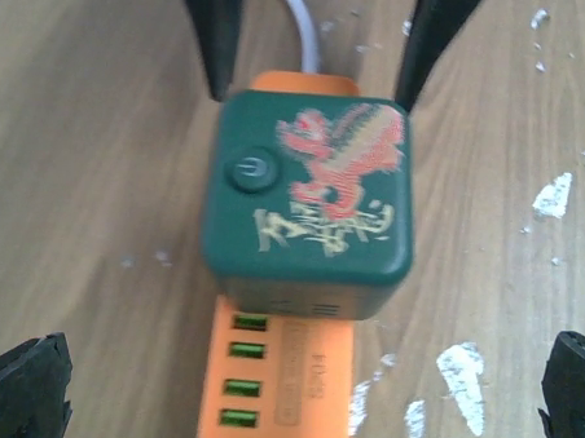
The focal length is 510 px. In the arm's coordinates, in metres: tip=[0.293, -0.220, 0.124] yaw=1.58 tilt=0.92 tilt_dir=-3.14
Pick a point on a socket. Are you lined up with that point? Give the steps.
Socket: pixel (277, 401)
Going straight down, the gripper lands at: (303, 402)
Error right in the image ≈ -0.009 m
Error up in the image ≈ 0.000 m
Image right, in the arm's axes = (cos(yaw), sin(yaw)) = (cos(1.58), sin(1.58)) = (-0.009, 1.000)
Image up, in the arm's axes = (-sin(yaw), cos(yaw)) = (-1.000, -0.009)
Move = error right × image right + error up × image up = -0.009 × (-0.009, 1.000) + 0.000 × (-1.000, -0.009) = (0.000, -0.009) m
Target = tip + move = (0.293, -0.220) + (0.000, -0.009) = (0.293, -0.229) m
Distance to move = √(0.000² + (-0.009)²) = 0.009 m
Lined up (within 0.02 m)? 0.009 < 0.02, so yes
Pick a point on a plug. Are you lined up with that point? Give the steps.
Plug: pixel (313, 200)
Going straight down, the gripper lands at: (303, 402)
Error right in the image ≈ 0.003 m
Error up in the image ≈ 0.045 m
Image right, in the arm's axes = (cos(yaw), sin(yaw)) = (cos(1.58), sin(1.58)) = (-0.009, 1.000)
Image up, in the arm's axes = (-sin(yaw), cos(yaw)) = (-1.000, -0.009)
Move = error right × image right + error up × image up = 0.003 × (-0.009, 1.000) + 0.045 × (-1.000, -0.009) = (-0.045, 0.003) m
Target = tip + move = (0.293, -0.220) + (-0.045, 0.003) = (0.248, -0.217) m
Distance to move = √((-0.045)² + 0.003²) = 0.045 m
Lined up (within 0.02 m)? 0.045 ≥ 0.02, so no
